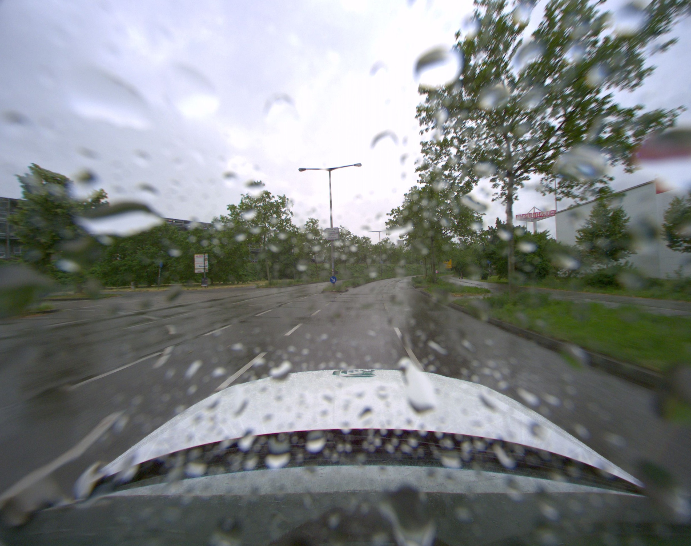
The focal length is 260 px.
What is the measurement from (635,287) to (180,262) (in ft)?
136

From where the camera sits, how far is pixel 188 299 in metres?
15.4

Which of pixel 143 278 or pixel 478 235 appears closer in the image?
pixel 478 235

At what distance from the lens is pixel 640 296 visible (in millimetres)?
11188

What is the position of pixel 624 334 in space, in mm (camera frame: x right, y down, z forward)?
(5200, 1191, 4905)

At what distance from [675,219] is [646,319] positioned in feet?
58.7

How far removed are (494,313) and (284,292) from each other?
1564 cm

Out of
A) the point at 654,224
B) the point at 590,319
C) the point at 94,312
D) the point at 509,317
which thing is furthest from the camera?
the point at 654,224

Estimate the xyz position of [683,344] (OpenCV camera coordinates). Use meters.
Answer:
(5.44, 1.18, 4.22)

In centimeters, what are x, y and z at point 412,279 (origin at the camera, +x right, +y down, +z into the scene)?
(820, 105, 3430)

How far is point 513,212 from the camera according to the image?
10536 millimetres

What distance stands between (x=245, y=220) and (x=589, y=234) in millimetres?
33987

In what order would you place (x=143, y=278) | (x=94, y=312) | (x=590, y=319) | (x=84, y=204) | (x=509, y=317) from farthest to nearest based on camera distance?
1. (x=143, y=278)
2. (x=84, y=204)
3. (x=94, y=312)
4. (x=509, y=317)
5. (x=590, y=319)

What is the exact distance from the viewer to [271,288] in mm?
25172

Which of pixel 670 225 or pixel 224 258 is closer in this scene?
pixel 670 225

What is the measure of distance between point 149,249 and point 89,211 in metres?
18.5

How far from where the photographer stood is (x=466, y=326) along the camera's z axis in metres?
7.13

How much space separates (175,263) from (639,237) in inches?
2016

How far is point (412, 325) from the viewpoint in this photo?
24.0ft

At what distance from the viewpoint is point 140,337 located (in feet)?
20.2

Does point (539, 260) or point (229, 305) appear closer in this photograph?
point (229, 305)

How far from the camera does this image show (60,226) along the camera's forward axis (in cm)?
1735

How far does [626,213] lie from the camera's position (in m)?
23.0
